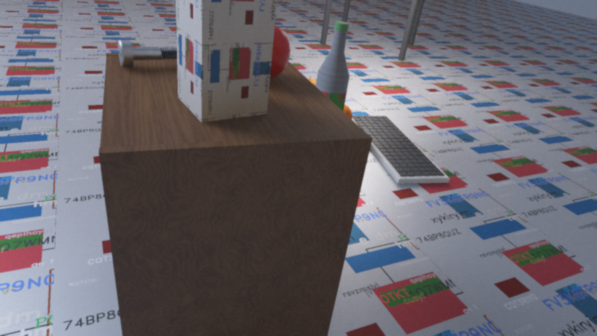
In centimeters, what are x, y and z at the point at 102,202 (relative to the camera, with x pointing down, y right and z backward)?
(6.2, -35.5, -76.2)

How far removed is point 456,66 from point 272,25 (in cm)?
179.6

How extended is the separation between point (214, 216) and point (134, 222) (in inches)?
2.64

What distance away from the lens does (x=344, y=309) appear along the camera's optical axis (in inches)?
24.09

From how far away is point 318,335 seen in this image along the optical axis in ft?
1.739

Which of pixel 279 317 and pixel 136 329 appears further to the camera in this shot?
pixel 279 317

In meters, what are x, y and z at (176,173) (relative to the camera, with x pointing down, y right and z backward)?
(0.004, -0.100, -0.347)

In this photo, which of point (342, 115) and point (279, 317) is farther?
point (279, 317)

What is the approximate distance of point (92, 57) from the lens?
145.3cm

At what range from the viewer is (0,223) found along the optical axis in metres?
0.682

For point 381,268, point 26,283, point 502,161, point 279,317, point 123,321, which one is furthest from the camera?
point 502,161

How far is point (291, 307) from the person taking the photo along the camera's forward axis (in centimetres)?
48.4

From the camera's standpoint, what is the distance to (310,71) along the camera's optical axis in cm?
161.6

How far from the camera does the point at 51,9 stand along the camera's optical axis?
1.985 meters

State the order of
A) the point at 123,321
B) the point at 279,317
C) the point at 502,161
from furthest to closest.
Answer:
the point at 502,161
the point at 279,317
the point at 123,321

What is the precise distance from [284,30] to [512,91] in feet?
3.723

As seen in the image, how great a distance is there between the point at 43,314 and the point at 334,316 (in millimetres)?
385

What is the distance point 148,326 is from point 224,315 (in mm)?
77

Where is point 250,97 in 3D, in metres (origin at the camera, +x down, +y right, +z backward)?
(-0.067, -0.046, -0.400)

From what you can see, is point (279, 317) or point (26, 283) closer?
point (279, 317)

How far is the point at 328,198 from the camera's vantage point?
41.9cm

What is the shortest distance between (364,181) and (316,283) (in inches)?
19.33

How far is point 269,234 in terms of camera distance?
416 mm
